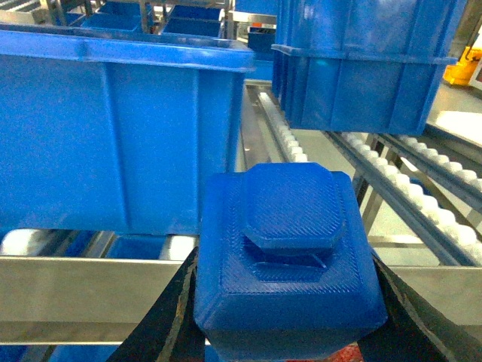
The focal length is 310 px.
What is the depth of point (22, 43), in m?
0.20
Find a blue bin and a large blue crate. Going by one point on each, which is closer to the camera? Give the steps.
Blue bin: at (117, 152), depth ≈ 24.7 cm
Large blue crate: at (332, 90), depth ≈ 65.4 cm
Depths: 24.7 < 65.4
Answer: blue bin
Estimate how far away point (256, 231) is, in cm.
6.4
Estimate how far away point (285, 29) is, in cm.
69.2
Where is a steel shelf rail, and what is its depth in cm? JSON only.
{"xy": [450, 181], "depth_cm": 54.6}
